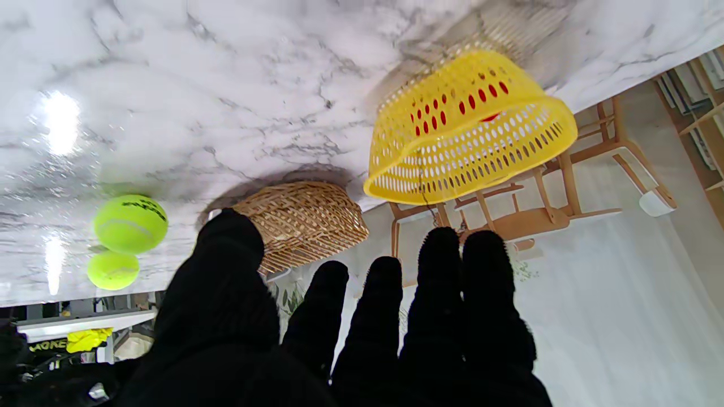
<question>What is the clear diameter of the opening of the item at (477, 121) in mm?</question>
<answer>170</answer>
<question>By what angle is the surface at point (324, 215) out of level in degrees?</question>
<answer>88</answer>
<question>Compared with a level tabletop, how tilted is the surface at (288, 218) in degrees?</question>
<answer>84</answer>
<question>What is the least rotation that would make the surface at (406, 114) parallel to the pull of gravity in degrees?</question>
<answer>23</answer>
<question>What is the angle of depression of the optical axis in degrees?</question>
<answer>17</answer>
